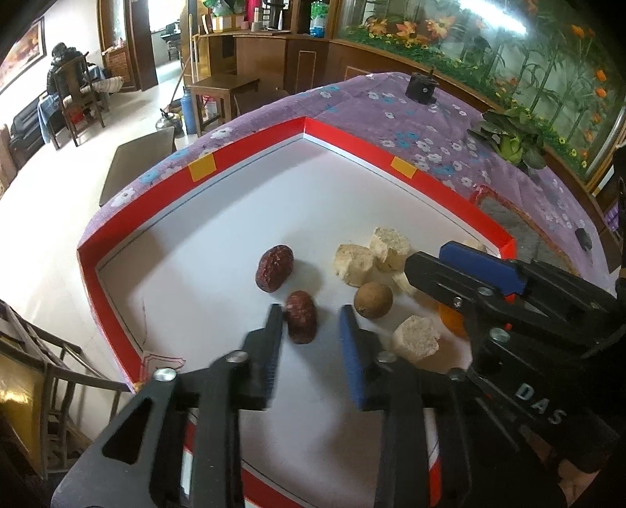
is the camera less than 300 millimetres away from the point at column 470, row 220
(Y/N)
Y

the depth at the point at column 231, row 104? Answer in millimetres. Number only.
1014

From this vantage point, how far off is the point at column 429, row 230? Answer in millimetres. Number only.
191

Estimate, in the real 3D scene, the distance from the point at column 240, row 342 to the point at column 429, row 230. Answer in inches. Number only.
6.8

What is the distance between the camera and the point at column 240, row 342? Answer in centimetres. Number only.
12.1

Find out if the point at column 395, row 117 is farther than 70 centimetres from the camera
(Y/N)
N

